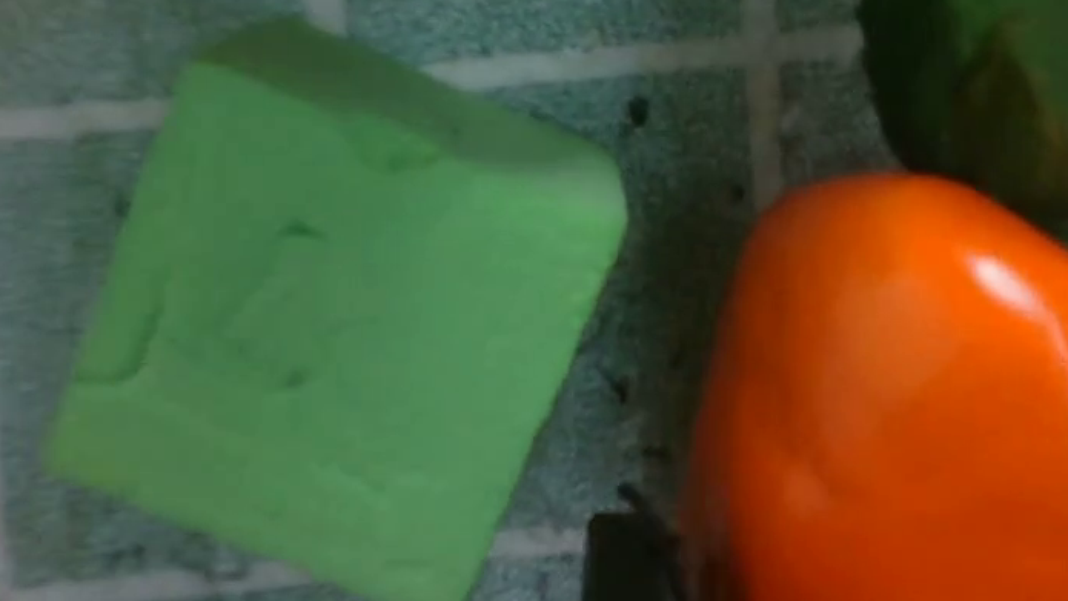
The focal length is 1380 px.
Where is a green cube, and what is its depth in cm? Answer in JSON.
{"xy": [338, 315], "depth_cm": 10.1}
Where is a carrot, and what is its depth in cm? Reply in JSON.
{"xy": [953, 484], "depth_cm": 9.7}
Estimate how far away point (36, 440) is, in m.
0.141
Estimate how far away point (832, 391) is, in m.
0.100
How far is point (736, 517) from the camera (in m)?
0.107
